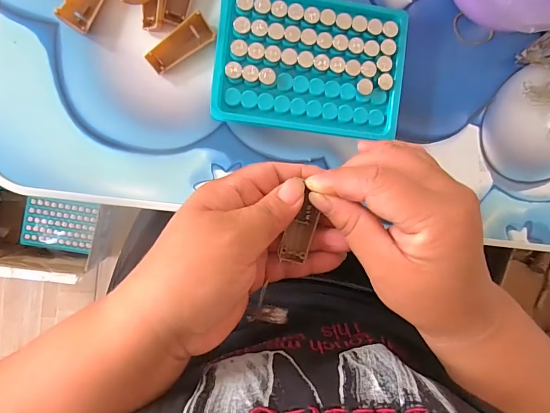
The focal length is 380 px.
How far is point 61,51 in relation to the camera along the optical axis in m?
0.256

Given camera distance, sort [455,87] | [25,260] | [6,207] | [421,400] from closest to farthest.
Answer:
[421,400], [455,87], [25,260], [6,207]

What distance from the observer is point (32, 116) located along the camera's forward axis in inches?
10.09

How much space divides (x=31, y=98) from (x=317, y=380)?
0.831 ft

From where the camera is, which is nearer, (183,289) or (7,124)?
(183,289)

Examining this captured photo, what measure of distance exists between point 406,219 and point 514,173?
17.9 centimetres

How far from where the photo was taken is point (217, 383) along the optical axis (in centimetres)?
20.0

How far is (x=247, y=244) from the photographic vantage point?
18.7cm

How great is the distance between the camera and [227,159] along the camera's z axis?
0.275 metres

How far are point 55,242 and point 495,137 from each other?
710 mm

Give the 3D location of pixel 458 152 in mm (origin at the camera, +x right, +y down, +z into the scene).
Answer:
(145, -43, 296)

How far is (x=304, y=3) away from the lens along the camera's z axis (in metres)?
0.253

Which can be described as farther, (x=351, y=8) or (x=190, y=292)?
(x=351, y=8)

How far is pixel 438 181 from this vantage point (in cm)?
19.6

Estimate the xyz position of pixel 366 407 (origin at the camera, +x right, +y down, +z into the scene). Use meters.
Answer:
(0.045, 0.098, 0.191)

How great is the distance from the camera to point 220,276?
0.584 feet

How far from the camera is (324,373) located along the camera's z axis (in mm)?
208

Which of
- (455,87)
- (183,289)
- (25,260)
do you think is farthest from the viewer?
(25,260)

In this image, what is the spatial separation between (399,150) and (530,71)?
0.602 ft

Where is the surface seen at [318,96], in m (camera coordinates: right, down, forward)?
(0.031, -0.079, 0.266)

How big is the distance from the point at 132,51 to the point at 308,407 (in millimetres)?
248

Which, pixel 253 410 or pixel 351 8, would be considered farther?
pixel 351 8

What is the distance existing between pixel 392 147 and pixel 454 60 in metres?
0.142
